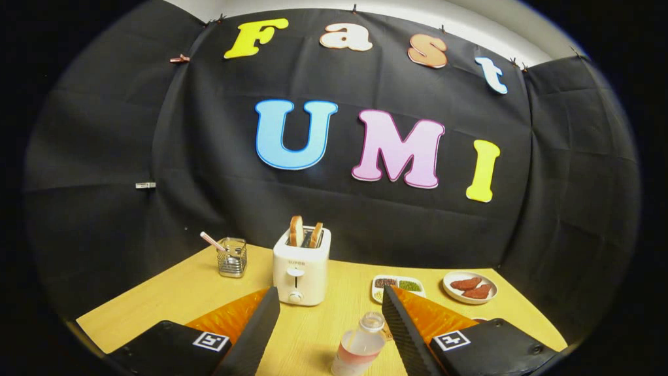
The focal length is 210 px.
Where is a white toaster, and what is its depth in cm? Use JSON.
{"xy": [299, 263], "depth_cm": 40.8}
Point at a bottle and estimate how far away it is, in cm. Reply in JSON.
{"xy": [363, 341], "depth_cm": 21.3}
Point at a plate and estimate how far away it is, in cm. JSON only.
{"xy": [459, 274], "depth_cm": 61.2}
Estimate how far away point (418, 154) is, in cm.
76.3
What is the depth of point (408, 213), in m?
0.793
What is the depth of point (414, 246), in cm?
81.3
